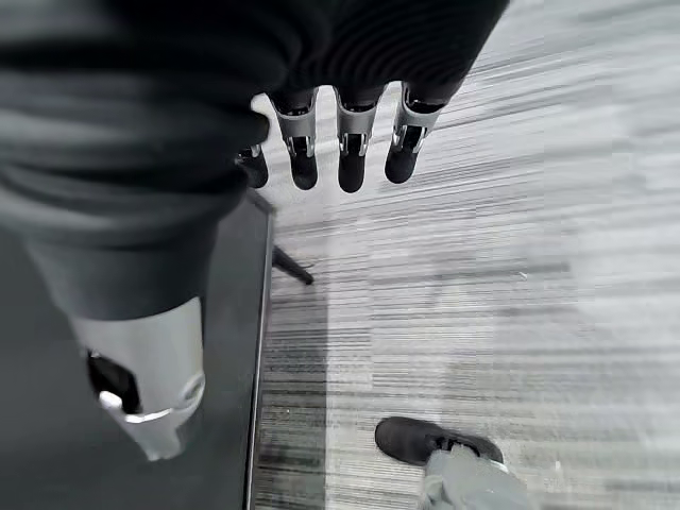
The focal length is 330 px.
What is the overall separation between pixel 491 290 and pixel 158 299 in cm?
62.0

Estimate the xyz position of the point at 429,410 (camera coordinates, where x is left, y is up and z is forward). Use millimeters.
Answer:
(-180, -240, 571)

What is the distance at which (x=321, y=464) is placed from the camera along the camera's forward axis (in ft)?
1.991

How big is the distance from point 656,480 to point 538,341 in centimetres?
22.8

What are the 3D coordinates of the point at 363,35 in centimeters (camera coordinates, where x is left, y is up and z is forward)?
(-0.7, 4.5, 6.4)

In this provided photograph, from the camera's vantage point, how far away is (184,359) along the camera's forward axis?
7.7 cm

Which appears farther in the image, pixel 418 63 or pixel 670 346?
pixel 670 346

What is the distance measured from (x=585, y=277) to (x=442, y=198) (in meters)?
0.278

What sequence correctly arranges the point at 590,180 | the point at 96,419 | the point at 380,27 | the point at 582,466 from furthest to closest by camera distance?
the point at 590,180 → the point at 582,466 → the point at 96,419 → the point at 380,27

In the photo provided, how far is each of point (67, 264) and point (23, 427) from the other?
202mm

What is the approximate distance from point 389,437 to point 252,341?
32.4 centimetres

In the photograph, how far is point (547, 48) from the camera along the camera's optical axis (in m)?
0.681

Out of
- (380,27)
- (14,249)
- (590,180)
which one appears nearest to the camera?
(380,27)

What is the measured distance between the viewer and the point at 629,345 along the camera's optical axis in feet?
1.640

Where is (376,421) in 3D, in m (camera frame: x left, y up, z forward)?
(-0.093, -0.270, 0.596)

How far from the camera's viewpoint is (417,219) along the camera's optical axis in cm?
68.0

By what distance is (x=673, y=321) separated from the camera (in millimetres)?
488

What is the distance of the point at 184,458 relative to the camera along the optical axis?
29.3 cm

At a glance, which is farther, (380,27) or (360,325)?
(360,325)

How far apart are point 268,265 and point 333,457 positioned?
0.400 metres

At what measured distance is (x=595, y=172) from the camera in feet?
1.913

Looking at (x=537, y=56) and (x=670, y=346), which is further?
(x=537, y=56)

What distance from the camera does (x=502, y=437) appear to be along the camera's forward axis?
52.5cm
